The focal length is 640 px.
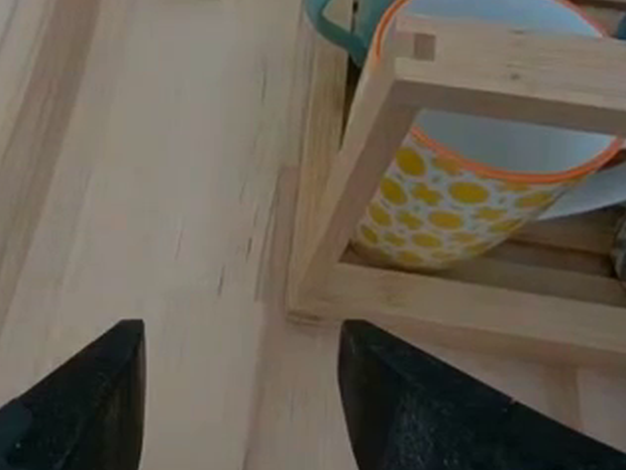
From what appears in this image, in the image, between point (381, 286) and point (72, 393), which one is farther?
point (381, 286)

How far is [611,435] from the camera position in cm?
29.5

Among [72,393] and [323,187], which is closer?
[72,393]

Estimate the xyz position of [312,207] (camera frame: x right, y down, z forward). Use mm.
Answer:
(-2, -13, 310)

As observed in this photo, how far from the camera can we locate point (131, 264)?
0.29 meters

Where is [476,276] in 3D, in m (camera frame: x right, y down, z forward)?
(0.073, 0.019, 0.314)

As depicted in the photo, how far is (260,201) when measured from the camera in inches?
12.42

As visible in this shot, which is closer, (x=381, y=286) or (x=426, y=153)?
(x=426, y=153)

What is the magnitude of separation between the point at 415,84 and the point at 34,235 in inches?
8.34

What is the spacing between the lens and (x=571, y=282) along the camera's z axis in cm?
32.2

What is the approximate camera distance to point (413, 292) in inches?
10.99

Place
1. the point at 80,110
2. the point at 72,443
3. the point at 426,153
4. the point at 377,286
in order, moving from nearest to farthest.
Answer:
the point at 72,443 < the point at 426,153 < the point at 377,286 < the point at 80,110

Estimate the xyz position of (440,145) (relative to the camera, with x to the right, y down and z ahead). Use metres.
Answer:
(0.038, -0.027, 0.207)

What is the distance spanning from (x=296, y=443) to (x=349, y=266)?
77mm

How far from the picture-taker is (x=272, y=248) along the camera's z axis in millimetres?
306

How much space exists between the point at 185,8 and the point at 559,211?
226 millimetres

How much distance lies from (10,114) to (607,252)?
302 mm

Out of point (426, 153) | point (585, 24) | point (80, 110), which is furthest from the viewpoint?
point (80, 110)

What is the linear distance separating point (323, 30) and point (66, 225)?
0.15 metres

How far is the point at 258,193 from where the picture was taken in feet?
1.04

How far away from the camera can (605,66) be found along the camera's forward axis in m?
0.15

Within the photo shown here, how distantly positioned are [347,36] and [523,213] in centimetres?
13.0

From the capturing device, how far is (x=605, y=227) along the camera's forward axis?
0.34m
